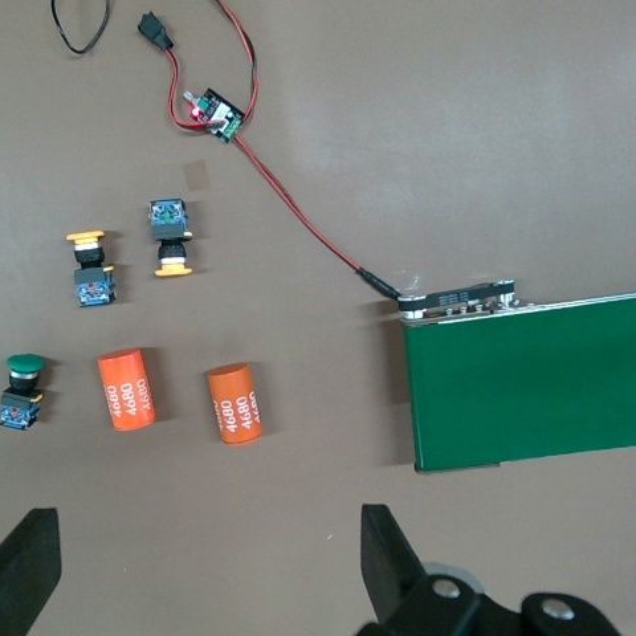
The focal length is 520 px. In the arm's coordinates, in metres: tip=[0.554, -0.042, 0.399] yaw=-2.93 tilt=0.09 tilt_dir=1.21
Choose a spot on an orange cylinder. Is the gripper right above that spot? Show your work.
Orange cylinder: at (127, 394)
Spot straight below the gripper: (253, 320)
Gap right in the picture ≈ -0.132 m
Gap up in the picture ≈ -0.070 m
Picture right, in the arm's axes = (cos(yaw), sin(yaw)) = (cos(-2.93), sin(-2.93)) = (-0.978, -0.210)
Picture up, in the arm's axes = (-sin(yaw), cos(yaw)) = (0.210, -0.978)
Move = gap right * picture right + gap up * picture up = -0.132 * (-0.978, -0.210) + (-0.070) * (0.210, -0.978) = (0.114, 0.096) m
New position = tip + move = (0.554, -0.042) + (0.114, 0.096) = (0.668, 0.054) m
Distance to move = sqrt(0.114^2 + 0.096^2) = 0.149 m
Lined up (within 0.02 m)? 0.149 >= 0.02, so no
